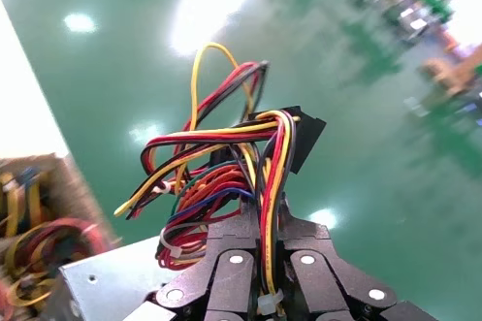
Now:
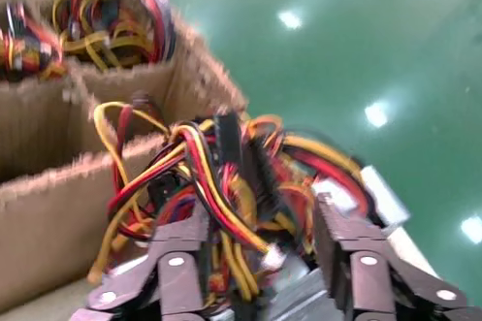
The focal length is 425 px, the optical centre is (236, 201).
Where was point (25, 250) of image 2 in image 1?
out of view
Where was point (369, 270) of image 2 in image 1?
on the gripper
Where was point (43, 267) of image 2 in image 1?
out of view
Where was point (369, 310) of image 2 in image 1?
on the gripper
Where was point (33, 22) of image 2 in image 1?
out of view
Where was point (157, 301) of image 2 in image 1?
on the gripper
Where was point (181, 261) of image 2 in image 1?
on the gripper
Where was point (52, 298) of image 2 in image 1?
out of view
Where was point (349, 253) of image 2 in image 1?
on the gripper
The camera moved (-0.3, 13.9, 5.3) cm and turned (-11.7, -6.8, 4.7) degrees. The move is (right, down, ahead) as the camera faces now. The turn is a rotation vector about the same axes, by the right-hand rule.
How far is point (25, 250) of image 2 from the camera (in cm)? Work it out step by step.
Same point in image 1: out of view, so can't triangulate
Depth by eye: about 27.5 cm
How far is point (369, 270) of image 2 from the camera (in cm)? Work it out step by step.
Same point in image 1: it moves with the camera, so can't triangulate
Depth by eye: about 10.8 cm
